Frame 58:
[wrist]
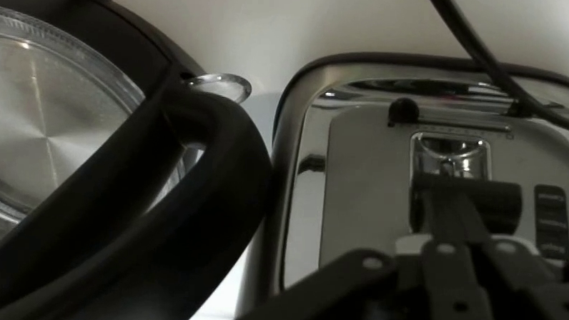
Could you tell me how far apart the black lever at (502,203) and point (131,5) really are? The estimated distance from point (131,5) to the black lever at (502,203) is 22.9 centimetres.
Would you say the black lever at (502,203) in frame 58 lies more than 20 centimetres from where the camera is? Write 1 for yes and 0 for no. 0
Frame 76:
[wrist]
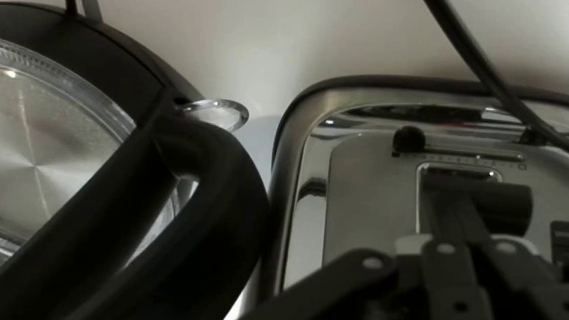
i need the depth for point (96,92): From where the picture was taken, point (96,92) is about 24.6 centimetres away.
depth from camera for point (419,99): Seen from the camera, point (419,99) lies at a depth of 24.0 centimetres.
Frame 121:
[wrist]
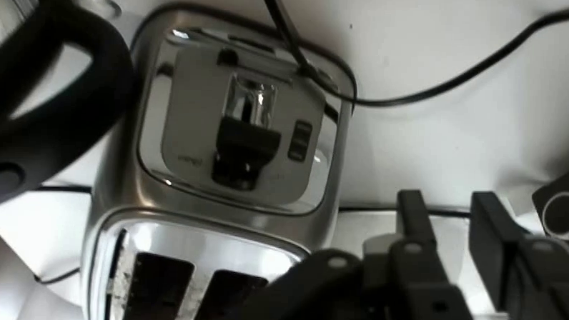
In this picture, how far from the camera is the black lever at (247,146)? The range from the camera to the black lever at (247,146) is 34.6 centimetres.
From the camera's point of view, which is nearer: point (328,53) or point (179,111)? Of point (328,53) and point (179,111), the lower depth value goes to point (179,111).
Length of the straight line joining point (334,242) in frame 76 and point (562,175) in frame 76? A string stretched from point (334,242) in frame 76 to point (562,175) in frame 76 would measure 9.9 centimetres.
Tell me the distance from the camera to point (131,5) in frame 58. By my estimate, point (131,5) in frame 58 is 30.1 centimetres from the camera.
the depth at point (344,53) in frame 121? Point (344,53) in frame 121 appears at a camera distance of 43.5 centimetres.
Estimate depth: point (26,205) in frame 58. The distance between the lens and point (26,205) in frame 58 is 34.4 centimetres.
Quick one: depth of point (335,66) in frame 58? Point (335,66) in frame 58 appears at a camera distance of 26.9 centimetres.
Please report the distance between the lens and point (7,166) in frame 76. The z-distance from the camera to point (7,166) in frame 76 is 29.8 centimetres.
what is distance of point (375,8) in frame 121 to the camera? The image puts point (375,8) in frame 121 at a depth of 40.0 centimetres.
